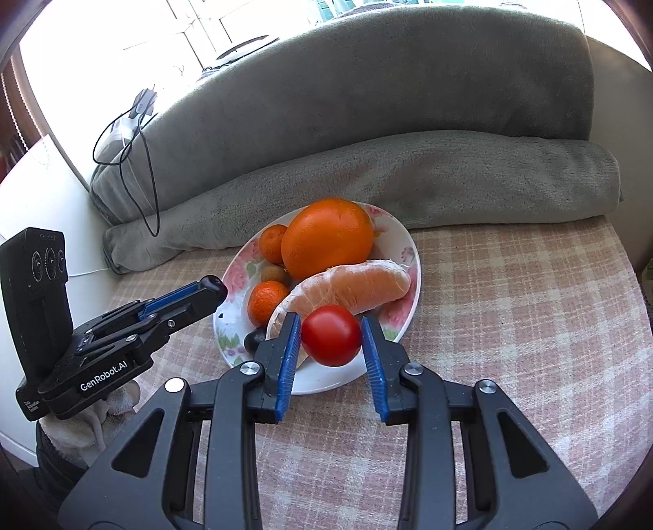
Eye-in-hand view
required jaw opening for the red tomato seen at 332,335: 3 cm
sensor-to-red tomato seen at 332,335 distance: 12 cm
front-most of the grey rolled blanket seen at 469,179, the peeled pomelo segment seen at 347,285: the peeled pomelo segment
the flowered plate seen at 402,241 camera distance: 19 cm
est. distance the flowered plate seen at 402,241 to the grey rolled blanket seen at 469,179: 8 cm
